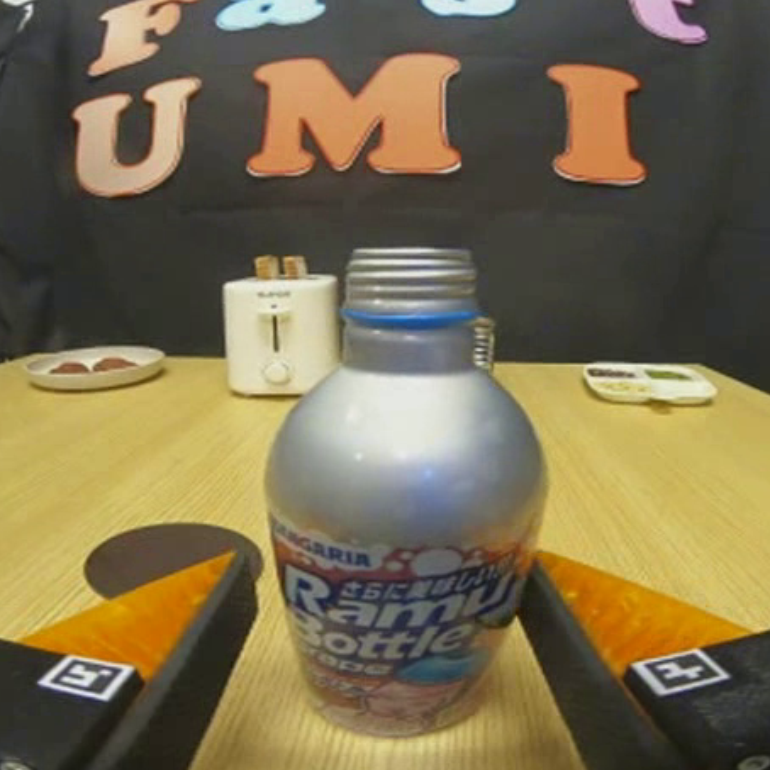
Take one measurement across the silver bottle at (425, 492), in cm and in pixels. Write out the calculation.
Real size ≈ 6.1 cm
Opposite edges: (265, 492), (545, 492)
Size in the image = 545 − 265 = 280 px
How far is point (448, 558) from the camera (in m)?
0.104
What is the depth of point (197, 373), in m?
0.785
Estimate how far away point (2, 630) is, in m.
0.175
